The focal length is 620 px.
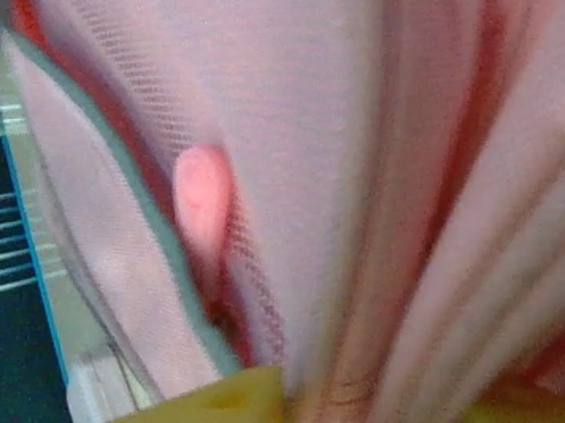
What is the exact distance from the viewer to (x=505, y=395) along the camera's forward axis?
76 millimetres

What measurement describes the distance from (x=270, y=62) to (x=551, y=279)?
50 millimetres

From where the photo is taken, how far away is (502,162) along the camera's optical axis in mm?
61

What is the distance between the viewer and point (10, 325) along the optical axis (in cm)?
77.6

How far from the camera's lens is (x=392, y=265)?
0.267 feet

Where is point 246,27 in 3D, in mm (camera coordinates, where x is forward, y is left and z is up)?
(95, 5, 28)

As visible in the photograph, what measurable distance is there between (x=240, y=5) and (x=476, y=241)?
0.055 meters

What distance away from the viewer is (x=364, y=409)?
8.9cm

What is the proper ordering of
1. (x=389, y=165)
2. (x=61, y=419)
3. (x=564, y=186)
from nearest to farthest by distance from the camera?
1. (x=564, y=186)
2. (x=389, y=165)
3. (x=61, y=419)

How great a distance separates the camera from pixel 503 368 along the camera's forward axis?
7.3 cm

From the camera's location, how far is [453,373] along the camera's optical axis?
0.072 m

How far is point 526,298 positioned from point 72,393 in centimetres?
50.5

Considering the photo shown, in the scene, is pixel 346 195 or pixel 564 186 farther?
pixel 346 195

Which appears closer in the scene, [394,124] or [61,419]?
[394,124]

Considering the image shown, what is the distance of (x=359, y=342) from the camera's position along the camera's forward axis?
0.276 ft

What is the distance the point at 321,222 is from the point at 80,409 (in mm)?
473

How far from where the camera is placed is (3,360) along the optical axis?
765 mm

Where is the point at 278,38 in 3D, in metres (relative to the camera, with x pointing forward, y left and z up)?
(0.088, 0.001, 0.025)

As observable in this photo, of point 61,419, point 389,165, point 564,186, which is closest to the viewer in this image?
point 564,186

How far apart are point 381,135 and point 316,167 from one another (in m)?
0.012

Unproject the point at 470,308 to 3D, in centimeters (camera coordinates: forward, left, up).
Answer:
(6.8, -2.1, -1.1)
